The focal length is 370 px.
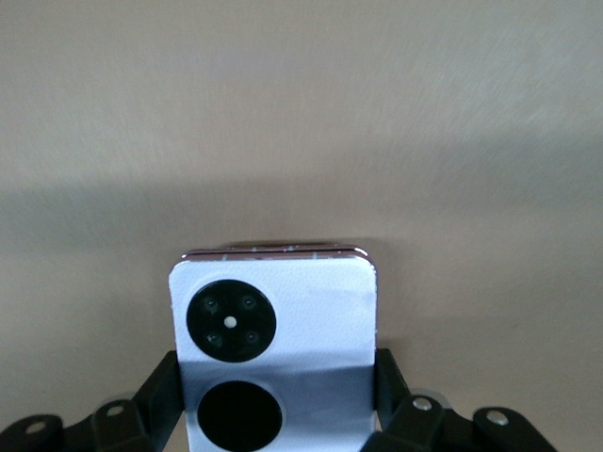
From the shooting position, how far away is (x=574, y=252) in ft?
0.48

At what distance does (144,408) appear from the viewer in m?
0.11

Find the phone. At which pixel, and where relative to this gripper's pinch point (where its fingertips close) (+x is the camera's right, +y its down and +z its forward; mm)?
(273, 353), offset (0, -16, -36)

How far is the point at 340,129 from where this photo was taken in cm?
13.9

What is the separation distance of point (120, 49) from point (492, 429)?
174mm

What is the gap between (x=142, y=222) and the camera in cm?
14.8

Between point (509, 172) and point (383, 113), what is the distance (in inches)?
2.13

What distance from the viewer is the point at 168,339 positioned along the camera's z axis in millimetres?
157

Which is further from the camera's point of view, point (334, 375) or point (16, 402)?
point (16, 402)

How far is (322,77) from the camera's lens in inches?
5.35

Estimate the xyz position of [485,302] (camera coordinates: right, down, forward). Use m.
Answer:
(0.076, 0.031, 0.151)

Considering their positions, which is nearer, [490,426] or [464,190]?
[490,426]

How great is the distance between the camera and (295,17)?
13.2 centimetres

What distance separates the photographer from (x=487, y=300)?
0.494 ft

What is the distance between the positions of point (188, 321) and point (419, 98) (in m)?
0.12

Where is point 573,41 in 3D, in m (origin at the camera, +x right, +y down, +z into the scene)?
(0.098, -0.067, 0.131)

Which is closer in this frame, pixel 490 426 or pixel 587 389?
pixel 490 426

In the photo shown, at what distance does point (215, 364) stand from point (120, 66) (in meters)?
0.12
